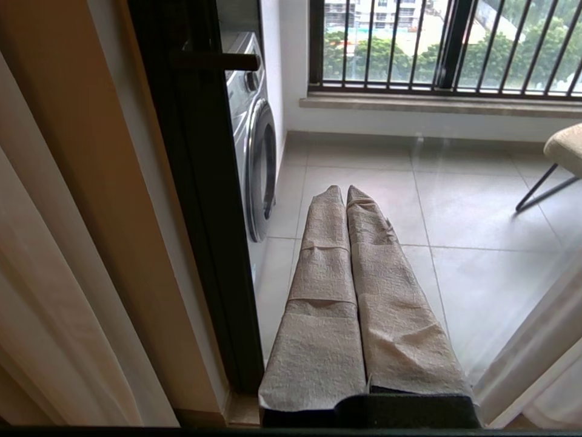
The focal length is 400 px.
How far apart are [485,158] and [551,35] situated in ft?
2.014

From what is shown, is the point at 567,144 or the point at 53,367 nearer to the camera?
the point at 53,367

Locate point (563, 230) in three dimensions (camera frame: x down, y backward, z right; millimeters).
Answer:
(54, -1627, 1167)

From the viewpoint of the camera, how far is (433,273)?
59.21 inches

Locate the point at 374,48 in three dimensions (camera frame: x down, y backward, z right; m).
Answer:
(-0.835, -1.953, 0.417)

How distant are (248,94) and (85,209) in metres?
0.608

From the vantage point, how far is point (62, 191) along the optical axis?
0.550m

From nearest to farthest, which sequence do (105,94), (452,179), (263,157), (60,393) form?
(105,94) < (60,393) < (263,157) < (452,179)

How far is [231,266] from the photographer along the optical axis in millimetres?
825

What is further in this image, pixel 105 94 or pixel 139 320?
pixel 139 320

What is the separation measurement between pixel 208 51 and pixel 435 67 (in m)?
1.747

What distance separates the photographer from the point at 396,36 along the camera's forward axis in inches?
74.77

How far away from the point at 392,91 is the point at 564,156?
2.864ft

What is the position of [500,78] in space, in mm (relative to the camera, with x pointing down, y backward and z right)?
(-702, -1947, 1055)

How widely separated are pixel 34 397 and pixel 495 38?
2.168 m

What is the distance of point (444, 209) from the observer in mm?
1739

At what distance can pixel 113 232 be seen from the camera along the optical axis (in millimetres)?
649

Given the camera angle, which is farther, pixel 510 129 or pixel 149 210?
pixel 510 129

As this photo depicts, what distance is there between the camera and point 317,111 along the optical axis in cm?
205.3

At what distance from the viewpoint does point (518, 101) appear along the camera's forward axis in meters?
1.930

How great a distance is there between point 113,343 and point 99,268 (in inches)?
6.17

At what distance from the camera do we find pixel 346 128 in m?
2.097

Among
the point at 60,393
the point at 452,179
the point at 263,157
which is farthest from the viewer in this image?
the point at 452,179
